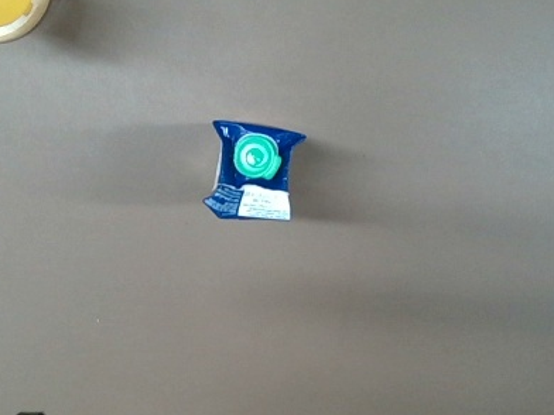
How wide do my fingers need to spread to hold the green cap at [256, 158]? (Unit: centimetres) Answer in JSON.
Answer: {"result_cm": 3.3}
